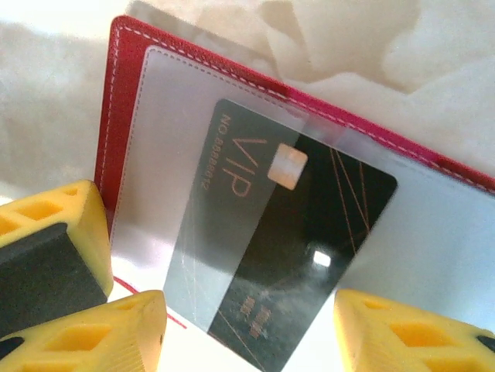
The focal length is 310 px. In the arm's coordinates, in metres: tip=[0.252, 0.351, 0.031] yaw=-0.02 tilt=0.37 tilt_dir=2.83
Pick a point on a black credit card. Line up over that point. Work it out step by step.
Black credit card: at (309, 225)
Where the gripper would land: (258, 286)
Offset right in the picture: about 0.014 m
Offset up in the picture: about 0.025 m
Picture right, in the arm's axes = (cos(yaw), sin(yaw)) = (cos(-0.02), sin(-0.02)) = (1.000, -0.020)
Picture up, in the arm's axes = (-sin(yaw), cos(yaw)) = (0.020, 1.000)
Move = offset right * picture right + offset up * picture up = 0.014 * (1.000, -0.020) + 0.025 * (0.020, 1.000) = (0.015, 0.025) m
Target = tip + move = (0.252, 0.351) + (0.015, 0.025) = (0.267, 0.376) m
Length of the move = sqrt(0.015^2 + 0.025^2) = 0.029 m
Lined up to begin with (within 0.02 m)? 0.029 >= 0.02, so no
